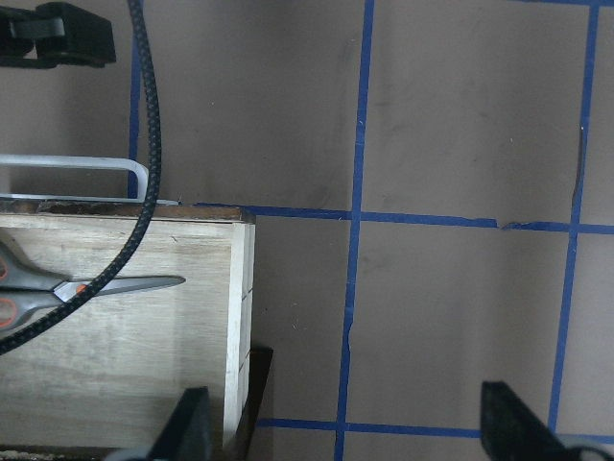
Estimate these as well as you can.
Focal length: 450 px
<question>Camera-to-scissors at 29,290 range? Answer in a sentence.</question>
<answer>From where the picture was taken, the scissors at 29,290 are about 0.360 meters away.</answer>
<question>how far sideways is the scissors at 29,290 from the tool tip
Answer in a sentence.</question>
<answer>Seen from the wrist camera, the scissors at 29,290 are offset from the fingertips by 0.240 meters left.</answer>
